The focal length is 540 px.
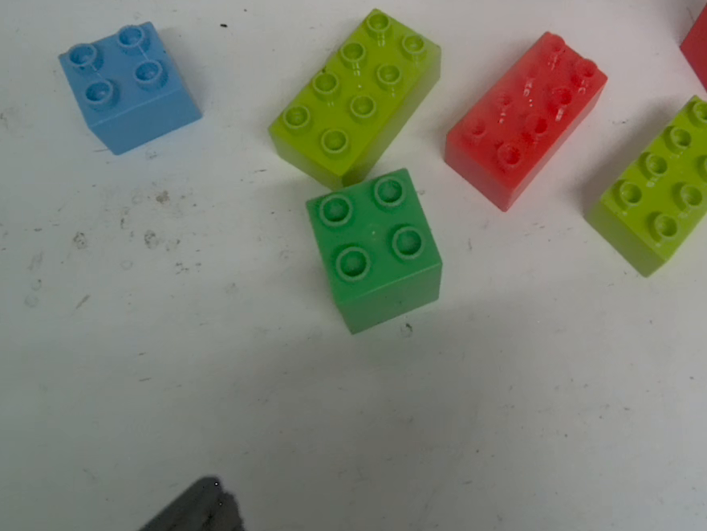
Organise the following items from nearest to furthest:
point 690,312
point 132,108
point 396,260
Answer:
point 396,260, point 690,312, point 132,108

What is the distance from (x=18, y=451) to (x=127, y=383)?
3.1cm

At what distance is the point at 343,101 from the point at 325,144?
0.018m

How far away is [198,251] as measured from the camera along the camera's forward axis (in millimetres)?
208

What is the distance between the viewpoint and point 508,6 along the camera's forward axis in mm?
226

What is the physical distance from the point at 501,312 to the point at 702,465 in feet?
0.270

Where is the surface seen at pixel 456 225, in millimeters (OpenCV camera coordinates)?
(39, -14, 200)

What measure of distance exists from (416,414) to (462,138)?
0.293 feet

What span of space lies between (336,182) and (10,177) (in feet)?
0.368

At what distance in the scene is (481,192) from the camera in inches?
7.89

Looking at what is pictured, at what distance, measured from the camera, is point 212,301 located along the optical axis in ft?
0.664

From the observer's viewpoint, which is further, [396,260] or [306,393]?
[306,393]

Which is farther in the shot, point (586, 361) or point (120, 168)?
point (120, 168)

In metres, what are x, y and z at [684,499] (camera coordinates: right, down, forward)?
(0.106, 0.072, 0.163)

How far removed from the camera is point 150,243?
0.211 m

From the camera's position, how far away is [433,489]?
6.93 inches

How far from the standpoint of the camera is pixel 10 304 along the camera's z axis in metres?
0.210

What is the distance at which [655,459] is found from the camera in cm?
16.8

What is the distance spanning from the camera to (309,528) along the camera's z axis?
7.03 inches

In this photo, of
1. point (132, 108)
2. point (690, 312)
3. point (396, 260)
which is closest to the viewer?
point (396, 260)

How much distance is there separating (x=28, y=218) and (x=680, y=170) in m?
0.229

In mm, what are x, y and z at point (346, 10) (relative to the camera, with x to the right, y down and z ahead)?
(-3, -103, 233)
